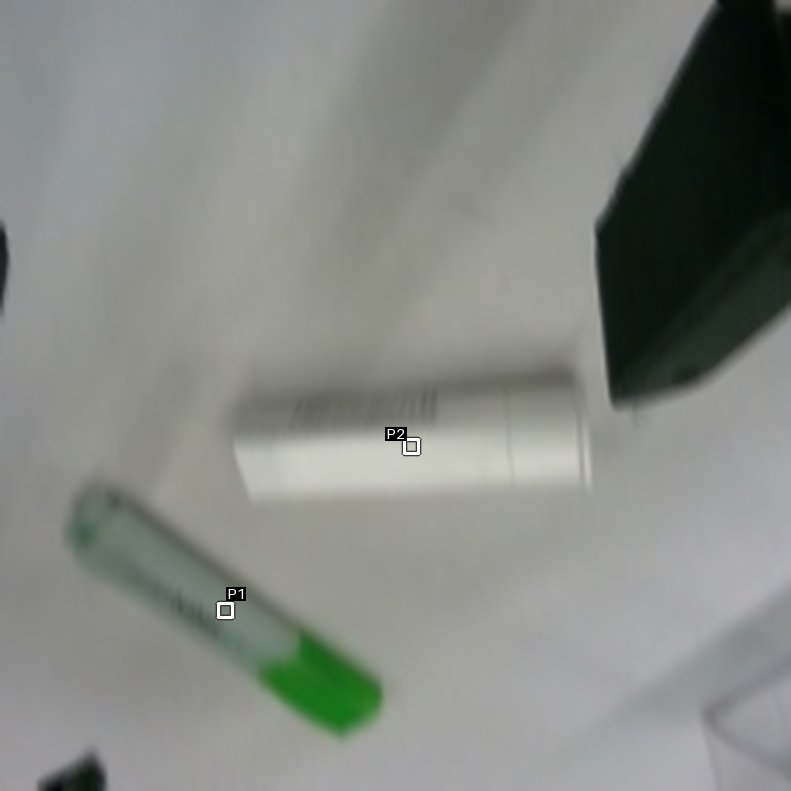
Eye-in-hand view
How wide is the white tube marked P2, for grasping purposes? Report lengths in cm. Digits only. 2.5
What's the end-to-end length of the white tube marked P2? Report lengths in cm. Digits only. 8.8
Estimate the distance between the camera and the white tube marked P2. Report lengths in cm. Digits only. 18.6
